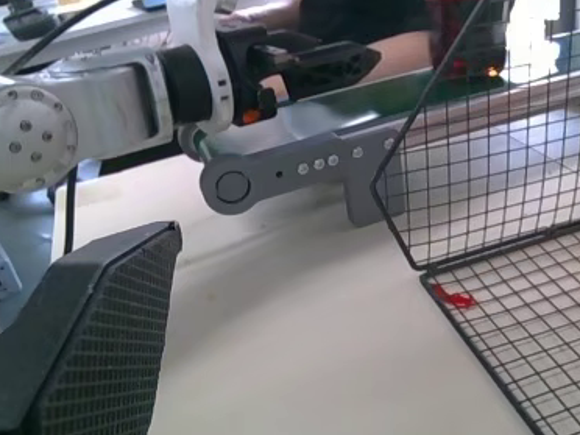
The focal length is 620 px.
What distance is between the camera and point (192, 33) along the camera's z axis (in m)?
0.362

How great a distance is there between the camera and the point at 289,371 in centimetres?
33.2

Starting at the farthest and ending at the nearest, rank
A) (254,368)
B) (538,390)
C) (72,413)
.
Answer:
(254,368) > (538,390) > (72,413)

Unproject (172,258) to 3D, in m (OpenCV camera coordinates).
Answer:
(-0.019, 0.006, 0.100)

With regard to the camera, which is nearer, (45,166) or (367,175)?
(45,166)

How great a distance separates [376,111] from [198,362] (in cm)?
21.8

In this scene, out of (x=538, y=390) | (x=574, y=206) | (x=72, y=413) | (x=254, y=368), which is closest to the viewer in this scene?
(x=72, y=413)

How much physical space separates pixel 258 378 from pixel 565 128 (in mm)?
327

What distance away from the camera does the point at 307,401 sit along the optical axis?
1.020 ft

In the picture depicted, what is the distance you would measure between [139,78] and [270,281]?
0.152 meters

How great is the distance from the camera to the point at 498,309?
13.41 inches

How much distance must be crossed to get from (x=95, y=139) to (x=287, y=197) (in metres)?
0.200

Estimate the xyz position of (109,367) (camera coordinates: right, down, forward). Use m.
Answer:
(-0.020, 0.017, 0.072)

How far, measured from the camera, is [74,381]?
0.064m

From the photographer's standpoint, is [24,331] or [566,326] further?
[566,326]

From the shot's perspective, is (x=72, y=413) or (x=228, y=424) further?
(x=228, y=424)

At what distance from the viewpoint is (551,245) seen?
1.253ft

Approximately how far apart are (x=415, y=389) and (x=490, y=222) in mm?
159

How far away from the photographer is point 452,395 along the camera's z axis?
0.294 m

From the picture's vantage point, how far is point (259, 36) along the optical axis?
0.385 m

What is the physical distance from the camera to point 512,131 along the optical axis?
0.458 meters

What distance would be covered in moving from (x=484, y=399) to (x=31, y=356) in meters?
0.263

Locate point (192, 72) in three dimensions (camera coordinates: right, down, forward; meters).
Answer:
(-0.056, -0.085, 0.361)
